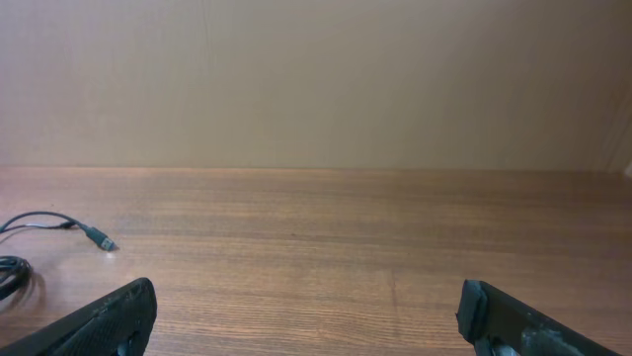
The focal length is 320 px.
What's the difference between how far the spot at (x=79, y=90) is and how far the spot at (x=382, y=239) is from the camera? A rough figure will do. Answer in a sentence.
The spot at (x=79, y=90) sits deeper in the scene than the spot at (x=382, y=239), by 7 inches.
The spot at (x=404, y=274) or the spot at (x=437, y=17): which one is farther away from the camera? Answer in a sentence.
For the spot at (x=404, y=274) versus the spot at (x=437, y=17), the deeper object is the spot at (x=437, y=17).
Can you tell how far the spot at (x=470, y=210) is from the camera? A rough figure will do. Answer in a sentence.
The camera is separated from the spot at (x=470, y=210) by 19 inches.
